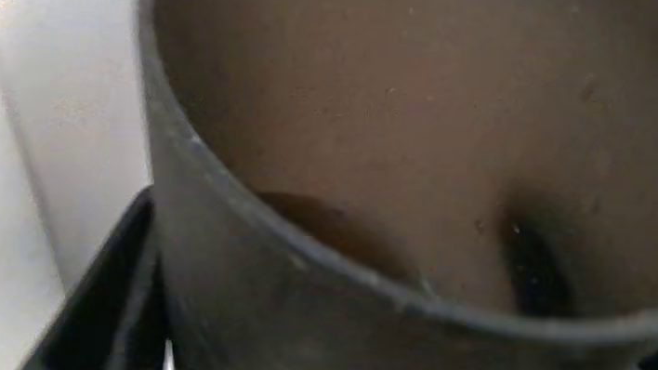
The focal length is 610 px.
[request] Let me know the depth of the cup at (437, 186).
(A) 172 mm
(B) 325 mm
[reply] (A)
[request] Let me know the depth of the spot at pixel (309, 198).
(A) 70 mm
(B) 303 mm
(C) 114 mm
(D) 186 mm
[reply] (D)
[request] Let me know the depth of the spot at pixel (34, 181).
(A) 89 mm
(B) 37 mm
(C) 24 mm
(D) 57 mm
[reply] (A)
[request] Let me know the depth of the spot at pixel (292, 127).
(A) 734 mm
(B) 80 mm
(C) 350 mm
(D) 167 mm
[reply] (D)
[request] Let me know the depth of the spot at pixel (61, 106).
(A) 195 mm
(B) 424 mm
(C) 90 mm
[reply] (C)
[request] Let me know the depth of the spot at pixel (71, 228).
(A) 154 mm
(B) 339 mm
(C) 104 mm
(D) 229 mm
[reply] (C)
